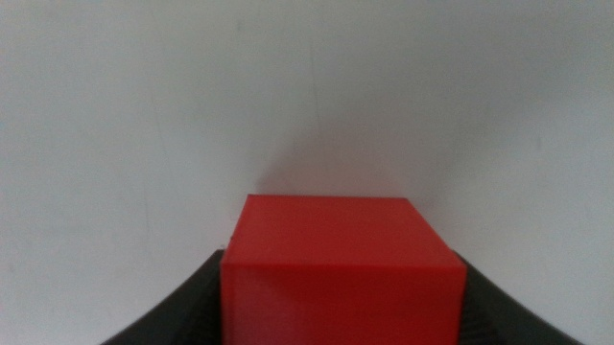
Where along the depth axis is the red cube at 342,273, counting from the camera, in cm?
9.5

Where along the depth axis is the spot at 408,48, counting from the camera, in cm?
12.5

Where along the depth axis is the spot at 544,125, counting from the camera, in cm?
13.1

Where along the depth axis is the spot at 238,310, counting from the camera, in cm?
9.6

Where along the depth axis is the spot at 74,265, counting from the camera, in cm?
14.4

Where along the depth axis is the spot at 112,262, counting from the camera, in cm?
14.4

